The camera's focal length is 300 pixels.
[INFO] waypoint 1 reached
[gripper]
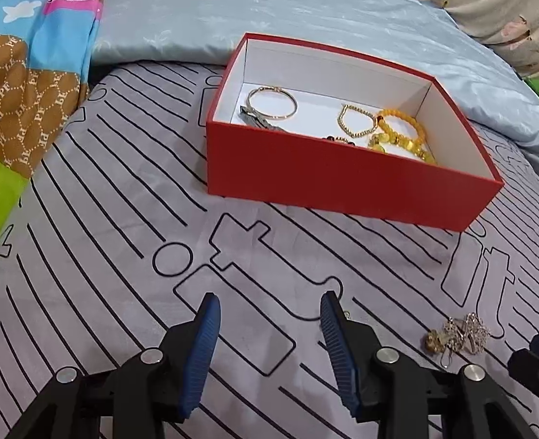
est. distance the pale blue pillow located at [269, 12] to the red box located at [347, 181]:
400 millimetres.
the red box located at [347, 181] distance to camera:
196 millimetres.
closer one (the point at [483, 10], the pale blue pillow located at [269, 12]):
The pale blue pillow located at [269, 12].
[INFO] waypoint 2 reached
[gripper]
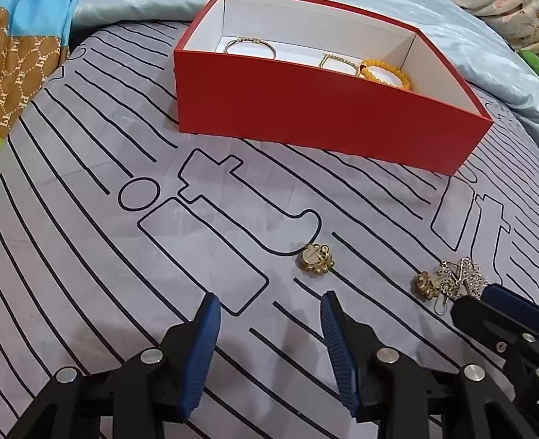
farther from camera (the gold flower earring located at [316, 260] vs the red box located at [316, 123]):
The red box.
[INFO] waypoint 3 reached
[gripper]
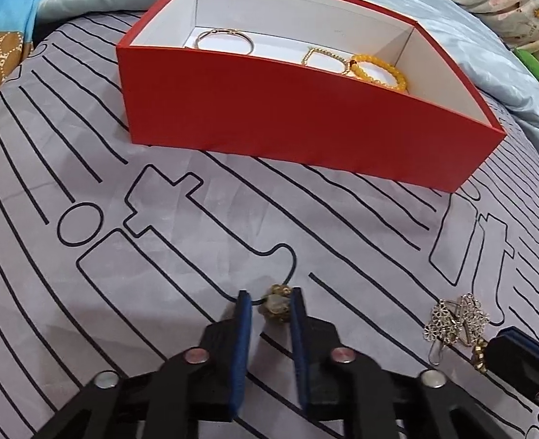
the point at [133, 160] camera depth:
155 millimetres.
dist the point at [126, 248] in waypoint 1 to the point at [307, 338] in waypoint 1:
128 millimetres.
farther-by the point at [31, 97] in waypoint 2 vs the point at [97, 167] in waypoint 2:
74 millimetres.
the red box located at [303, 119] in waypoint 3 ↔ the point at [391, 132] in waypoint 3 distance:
49 millimetres.
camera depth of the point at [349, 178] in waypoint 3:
178 millimetres.
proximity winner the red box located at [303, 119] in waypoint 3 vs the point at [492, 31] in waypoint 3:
The red box located at [303, 119] in waypoint 3.
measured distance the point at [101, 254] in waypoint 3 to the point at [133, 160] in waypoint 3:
59 millimetres.
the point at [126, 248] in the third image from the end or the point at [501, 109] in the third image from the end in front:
The point at [126, 248] in the third image from the end.
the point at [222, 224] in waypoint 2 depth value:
167 millimetres.
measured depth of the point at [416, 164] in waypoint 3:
171 millimetres.
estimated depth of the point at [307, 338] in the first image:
166 millimetres.
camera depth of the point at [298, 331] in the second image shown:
142 millimetres.
